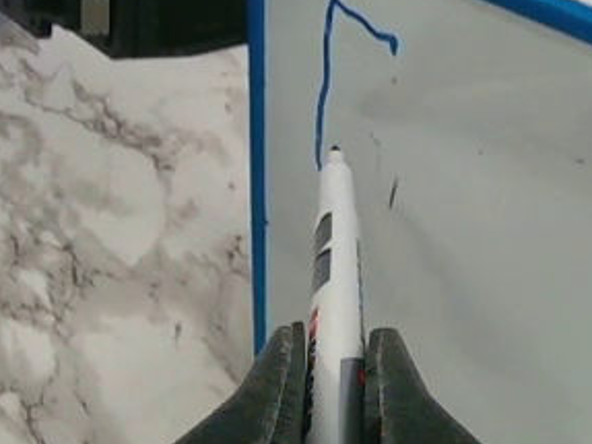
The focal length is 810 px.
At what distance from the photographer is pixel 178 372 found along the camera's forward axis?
1.234 ft

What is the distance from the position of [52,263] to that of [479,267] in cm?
28.5

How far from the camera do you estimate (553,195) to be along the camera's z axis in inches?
6.82

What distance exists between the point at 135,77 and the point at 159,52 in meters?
0.29

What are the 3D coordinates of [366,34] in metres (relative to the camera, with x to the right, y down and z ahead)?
(0.017, -0.044, 0.190)

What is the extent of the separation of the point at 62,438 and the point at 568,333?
0.26 meters

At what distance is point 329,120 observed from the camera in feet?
0.70

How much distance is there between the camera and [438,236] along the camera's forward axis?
20.5cm

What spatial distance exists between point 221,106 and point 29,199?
0.12 metres

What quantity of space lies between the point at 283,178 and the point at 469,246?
0.207 feet

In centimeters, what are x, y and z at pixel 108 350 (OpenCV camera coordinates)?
(-8.8, 6.1, 39.2)

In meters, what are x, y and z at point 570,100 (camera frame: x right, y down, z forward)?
(0.056, -0.025, 0.159)

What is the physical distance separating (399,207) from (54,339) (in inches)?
9.75

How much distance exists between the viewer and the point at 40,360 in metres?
0.40

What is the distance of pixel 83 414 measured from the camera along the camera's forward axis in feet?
1.24

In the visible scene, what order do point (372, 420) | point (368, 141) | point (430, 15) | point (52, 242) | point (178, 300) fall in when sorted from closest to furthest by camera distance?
point (372, 420) < point (430, 15) < point (368, 141) < point (178, 300) < point (52, 242)

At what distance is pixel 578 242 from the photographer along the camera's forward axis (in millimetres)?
175

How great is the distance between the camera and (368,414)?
0.11 meters

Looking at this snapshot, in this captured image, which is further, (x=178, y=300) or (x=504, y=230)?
(x=178, y=300)

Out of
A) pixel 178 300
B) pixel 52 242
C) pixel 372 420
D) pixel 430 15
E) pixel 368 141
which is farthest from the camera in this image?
pixel 52 242

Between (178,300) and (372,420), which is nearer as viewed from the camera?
(372,420)

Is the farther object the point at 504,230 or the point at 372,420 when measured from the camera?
the point at 504,230

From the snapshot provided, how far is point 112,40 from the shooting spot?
0.654 ft
